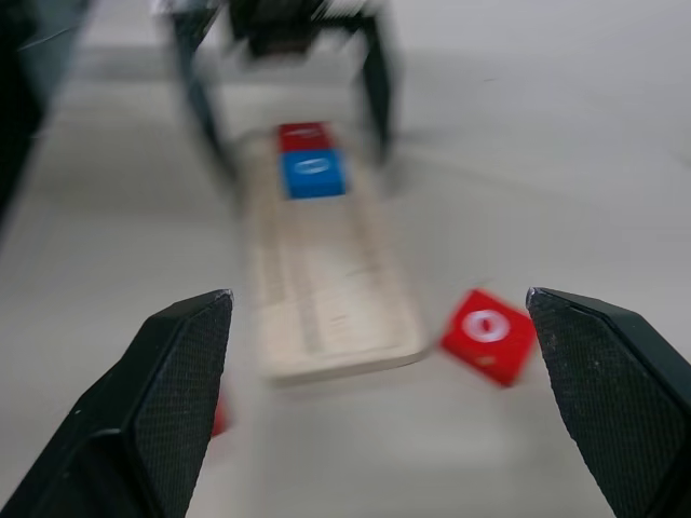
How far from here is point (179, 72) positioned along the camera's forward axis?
6.95 inches

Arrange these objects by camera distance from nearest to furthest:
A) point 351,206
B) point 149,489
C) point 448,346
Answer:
point 149,489
point 448,346
point 351,206

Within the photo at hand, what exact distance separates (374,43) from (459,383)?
152mm

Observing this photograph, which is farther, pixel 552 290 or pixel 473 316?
pixel 473 316

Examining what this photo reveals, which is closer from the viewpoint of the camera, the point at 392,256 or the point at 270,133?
the point at 392,256

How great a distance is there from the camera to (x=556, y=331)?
9.0 centimetres

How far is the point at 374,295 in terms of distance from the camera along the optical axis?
17.3 centimetres

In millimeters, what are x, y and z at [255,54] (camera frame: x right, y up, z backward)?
(-42, 103, -210)

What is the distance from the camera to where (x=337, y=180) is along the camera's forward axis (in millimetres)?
211

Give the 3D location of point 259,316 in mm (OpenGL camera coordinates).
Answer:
(-31, -22, -166)

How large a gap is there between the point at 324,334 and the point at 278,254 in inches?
1.79

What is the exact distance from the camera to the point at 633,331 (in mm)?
72

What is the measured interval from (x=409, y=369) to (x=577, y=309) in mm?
79

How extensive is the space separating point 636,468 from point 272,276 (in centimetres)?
13.7

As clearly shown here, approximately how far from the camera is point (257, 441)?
0.130 m

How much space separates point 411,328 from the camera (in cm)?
16.2

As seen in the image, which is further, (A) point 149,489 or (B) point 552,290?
(B) point 552,290

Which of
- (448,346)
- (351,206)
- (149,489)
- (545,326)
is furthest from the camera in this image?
(351,206)

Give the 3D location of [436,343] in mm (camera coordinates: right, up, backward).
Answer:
(37, -31, -160)

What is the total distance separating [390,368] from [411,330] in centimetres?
1.8

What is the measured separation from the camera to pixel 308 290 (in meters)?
0.172

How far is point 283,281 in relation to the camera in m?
0.176

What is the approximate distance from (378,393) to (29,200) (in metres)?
0.194
